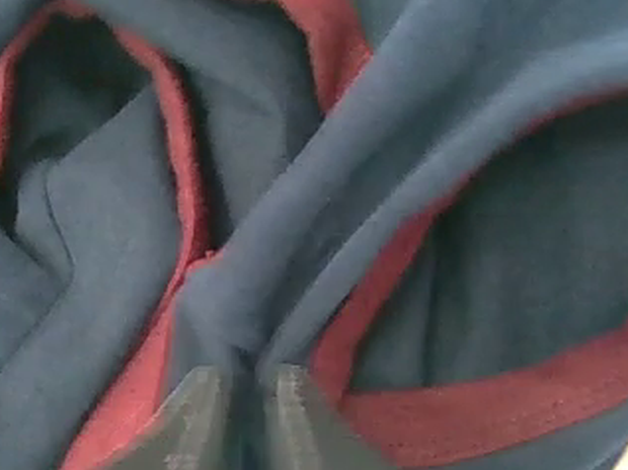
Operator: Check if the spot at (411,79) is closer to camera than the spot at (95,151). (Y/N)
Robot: Y.
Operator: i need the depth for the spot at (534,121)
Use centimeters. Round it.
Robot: 13 cm.
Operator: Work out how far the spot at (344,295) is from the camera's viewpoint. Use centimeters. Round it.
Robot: 13 cm.
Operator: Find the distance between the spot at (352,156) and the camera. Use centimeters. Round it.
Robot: 13 cm.
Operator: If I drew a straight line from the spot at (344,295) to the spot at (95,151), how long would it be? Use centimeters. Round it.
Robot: 6 cm.
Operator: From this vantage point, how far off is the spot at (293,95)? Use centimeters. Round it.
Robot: 15 cm.
